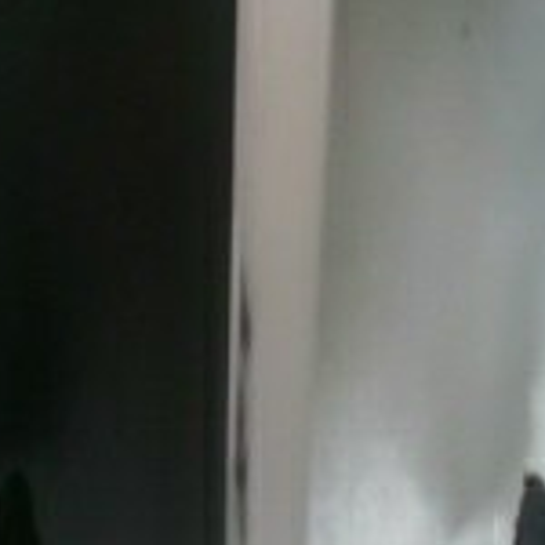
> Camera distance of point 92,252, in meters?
0.097 m.
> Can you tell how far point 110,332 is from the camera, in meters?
0.100 m.
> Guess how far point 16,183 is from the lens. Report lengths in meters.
0.093 m.
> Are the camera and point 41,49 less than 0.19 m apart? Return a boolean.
True
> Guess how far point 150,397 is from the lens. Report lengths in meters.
0.103 m.
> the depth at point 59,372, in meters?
0.100 m.
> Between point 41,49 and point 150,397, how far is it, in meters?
0.039 m.
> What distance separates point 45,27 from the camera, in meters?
0.089 m.
